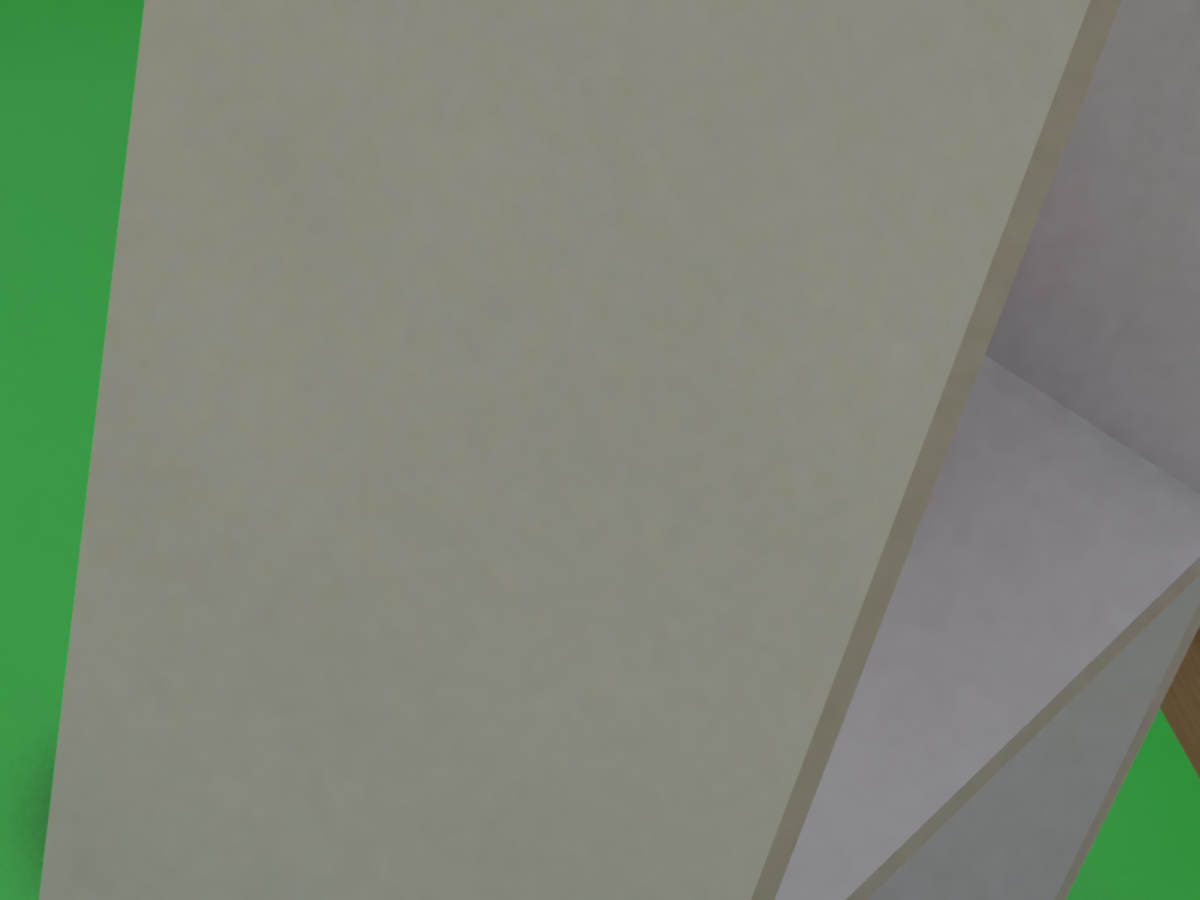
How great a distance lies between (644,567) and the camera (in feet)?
1.703

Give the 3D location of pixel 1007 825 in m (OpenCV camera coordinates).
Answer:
(0.113, 0.104, 0.819)

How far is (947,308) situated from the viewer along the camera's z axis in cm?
44.9

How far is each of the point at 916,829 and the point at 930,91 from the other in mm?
236

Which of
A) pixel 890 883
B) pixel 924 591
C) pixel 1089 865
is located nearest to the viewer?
pixel 924 591

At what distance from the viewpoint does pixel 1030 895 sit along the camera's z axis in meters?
0.826

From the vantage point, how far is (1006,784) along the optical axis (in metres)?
0.812

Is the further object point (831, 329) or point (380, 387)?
point (380, 387)

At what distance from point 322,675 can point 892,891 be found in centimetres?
31.3

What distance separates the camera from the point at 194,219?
55.4cm

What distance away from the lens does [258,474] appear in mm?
578

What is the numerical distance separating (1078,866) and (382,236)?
14.81 inches

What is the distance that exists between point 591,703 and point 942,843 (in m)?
0.316

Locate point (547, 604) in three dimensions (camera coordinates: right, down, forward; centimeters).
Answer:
(-1.0, 2.8, 54.0)

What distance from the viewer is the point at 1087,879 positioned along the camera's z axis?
0.992 meters

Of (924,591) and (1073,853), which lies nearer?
(924,591)

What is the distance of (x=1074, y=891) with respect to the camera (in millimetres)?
987

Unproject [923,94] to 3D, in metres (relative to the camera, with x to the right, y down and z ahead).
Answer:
(0.047, -0.052, 0.434)

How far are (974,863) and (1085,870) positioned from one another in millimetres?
173

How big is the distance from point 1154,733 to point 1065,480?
1.158 ft

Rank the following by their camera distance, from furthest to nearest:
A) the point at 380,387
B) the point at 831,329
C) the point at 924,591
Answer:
the point at 924,591
the point at 380,387
the point at 831,329

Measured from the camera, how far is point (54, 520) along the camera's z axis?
1017 mm

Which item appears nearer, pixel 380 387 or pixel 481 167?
pixel 481 167
